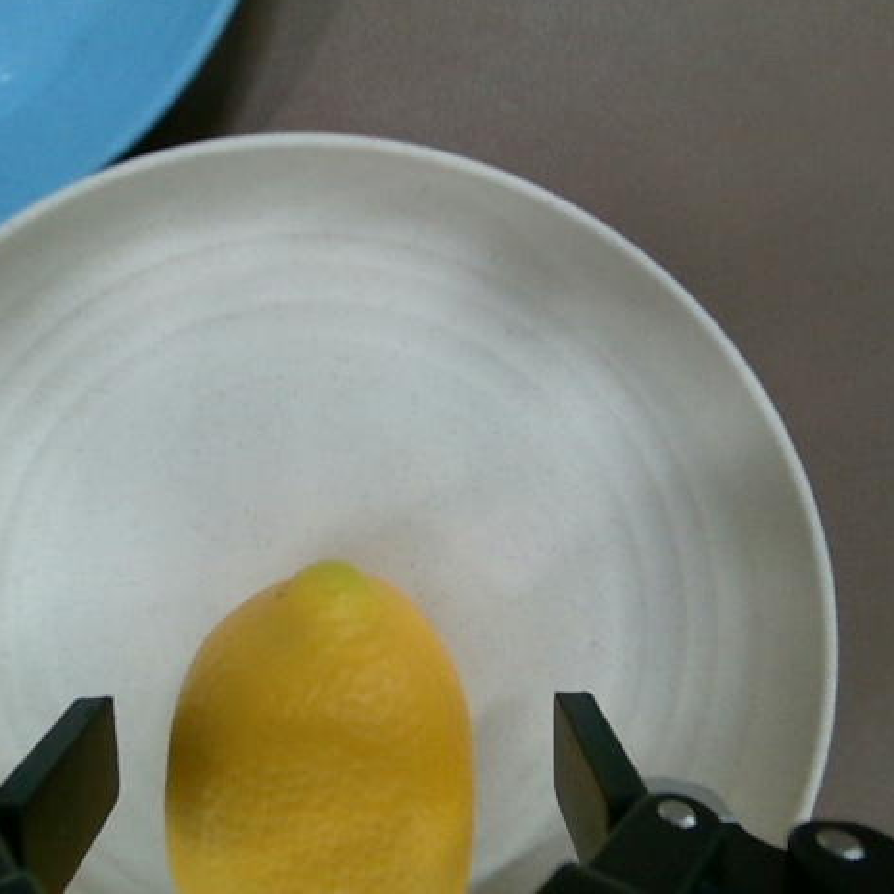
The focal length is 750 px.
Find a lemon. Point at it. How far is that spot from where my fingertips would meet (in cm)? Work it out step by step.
Where the fingertips would meet: pixel (335, 706), depth ≈ 16.4 cm
Lemon: pixel (323, 768), depth ≈ 13.2 cm
Forward = object depth - fingertip depth = 13.2 - 16.4 = -3.2 cm
Right of the fingertips ≈ 0.0 cm
Down from the fingertips ≈ -0.1 cm
Distance = √(forward² + right² + down²) = √((-3.2)² + 0.0² + (-0.1)²) = 3.2 cm
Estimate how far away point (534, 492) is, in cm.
17.6
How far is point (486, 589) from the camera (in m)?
0.179
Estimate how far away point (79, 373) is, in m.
0.169
